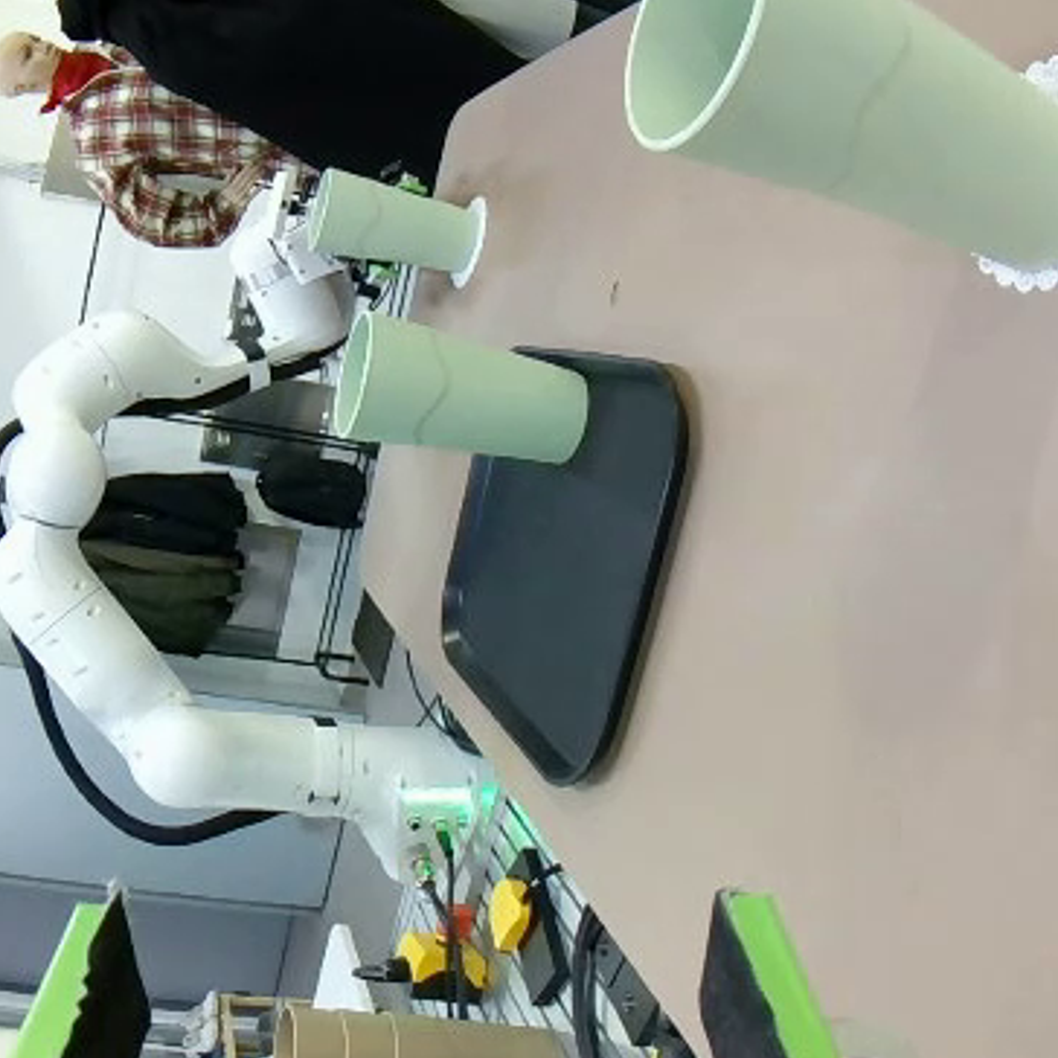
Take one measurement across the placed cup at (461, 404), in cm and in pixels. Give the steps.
Actual size ≈ 7.1 cm
Endpoints: (455, 449), (470, 343)
Apparent size = √((470 − 455)² + (449 − 343)²) = 107 px
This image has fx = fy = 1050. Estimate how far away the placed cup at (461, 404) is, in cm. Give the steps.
Depth = focal length × actual size / apparent size = 1050 × 7.1 / 107 = 69.7 cm
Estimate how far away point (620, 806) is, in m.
0.582
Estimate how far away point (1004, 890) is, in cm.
31.1
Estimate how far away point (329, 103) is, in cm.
176.6
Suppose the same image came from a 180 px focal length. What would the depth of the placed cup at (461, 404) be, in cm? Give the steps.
Depth = focal length × actual size / apparent size = 180 × 7.1 / 107 = 11.9 cm
